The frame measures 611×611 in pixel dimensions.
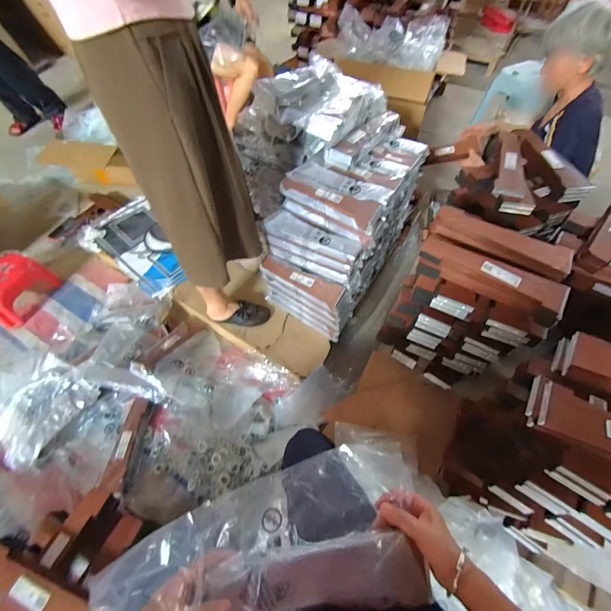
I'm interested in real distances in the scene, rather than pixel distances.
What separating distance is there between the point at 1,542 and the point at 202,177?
2.850 ft

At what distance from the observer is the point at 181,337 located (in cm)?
118.5

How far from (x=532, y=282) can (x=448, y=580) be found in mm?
559

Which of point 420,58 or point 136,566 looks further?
point 420,58

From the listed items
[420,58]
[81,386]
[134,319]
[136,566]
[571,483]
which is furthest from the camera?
[420,58]

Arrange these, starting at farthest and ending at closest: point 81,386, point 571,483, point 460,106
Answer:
point 460,106 > point 81,386 > point 571,483

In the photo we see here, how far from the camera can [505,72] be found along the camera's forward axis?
4.892 feet

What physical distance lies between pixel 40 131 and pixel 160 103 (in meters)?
1.982

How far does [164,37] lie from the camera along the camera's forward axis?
55.9cm

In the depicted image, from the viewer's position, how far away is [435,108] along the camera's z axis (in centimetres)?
205.4

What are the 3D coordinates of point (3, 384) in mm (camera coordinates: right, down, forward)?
(-1037, 275, 1137)

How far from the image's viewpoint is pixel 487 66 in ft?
7.231

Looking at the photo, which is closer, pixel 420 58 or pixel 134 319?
pixel 134 319

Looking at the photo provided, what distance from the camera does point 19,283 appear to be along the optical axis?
4.226 feet

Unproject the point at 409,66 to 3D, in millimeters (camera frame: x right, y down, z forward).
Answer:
(413, -942, 1320)

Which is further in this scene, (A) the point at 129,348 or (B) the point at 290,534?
(A) the point at 129,348

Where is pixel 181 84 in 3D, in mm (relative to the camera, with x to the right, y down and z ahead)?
(-219, -390, 601)

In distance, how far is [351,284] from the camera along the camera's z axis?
1024 mm

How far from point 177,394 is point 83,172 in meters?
1.261

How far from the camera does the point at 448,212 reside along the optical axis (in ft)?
2.528

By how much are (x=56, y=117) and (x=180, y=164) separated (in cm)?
196.4

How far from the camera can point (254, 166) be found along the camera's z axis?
110.9 centimetres

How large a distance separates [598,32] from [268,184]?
986 mm
